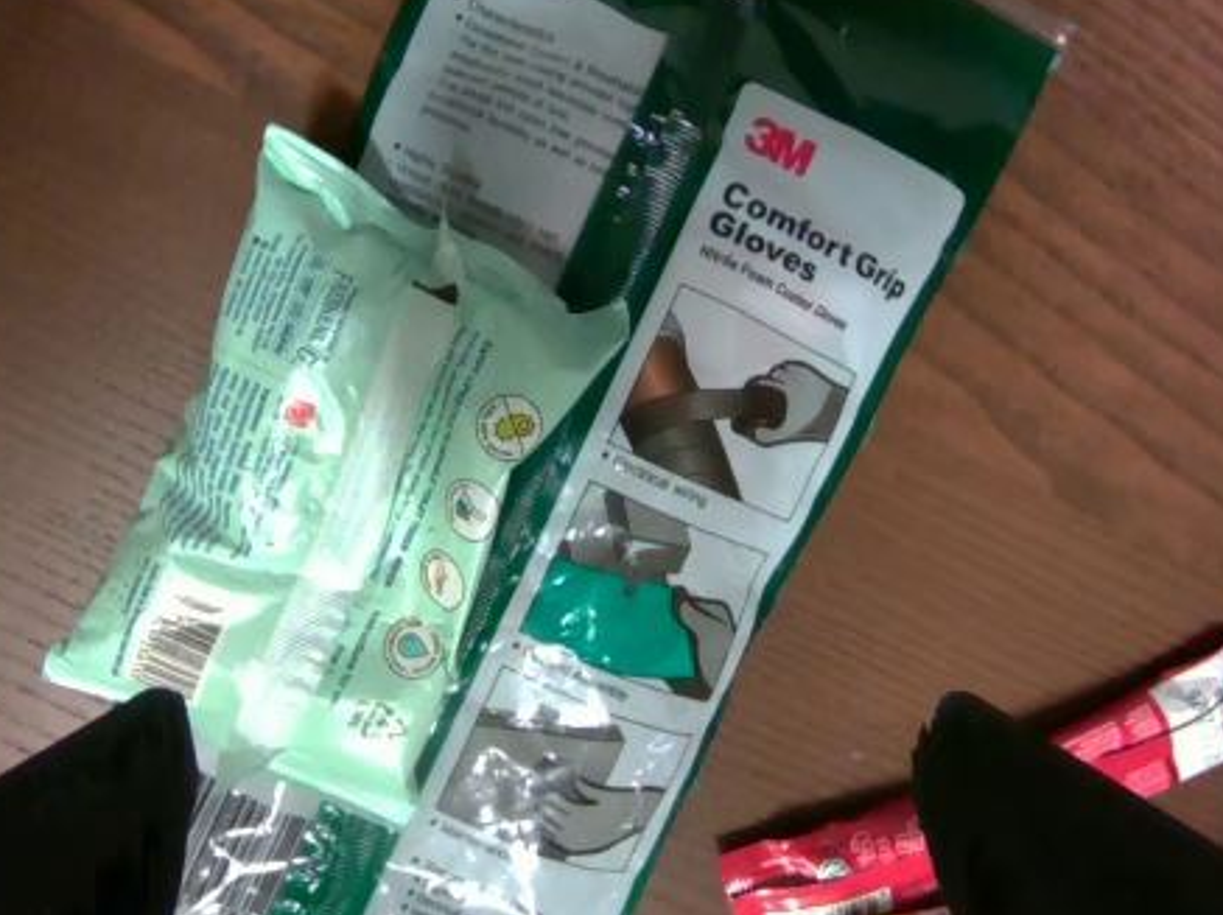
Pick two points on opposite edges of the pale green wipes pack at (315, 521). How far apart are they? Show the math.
Actual span ≈ 12.0 cm
Edges: (212, 747), (448, 230)
Span in pixels = √((448 - 212)² + (747 - 230)²) = 568 px
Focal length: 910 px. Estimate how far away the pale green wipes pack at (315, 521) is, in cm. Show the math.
Depth = focal length · actual span / span in pixels = 910 · 12.0 / 568 = 19.2 cm
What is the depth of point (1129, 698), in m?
0.239
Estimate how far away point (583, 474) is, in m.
0.203
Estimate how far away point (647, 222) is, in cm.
19.9
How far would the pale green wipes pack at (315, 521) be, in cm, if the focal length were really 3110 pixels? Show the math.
Depth = focal length · actual span / span in pixels = 3110 · 12.0 / 568 = 65.7 cm
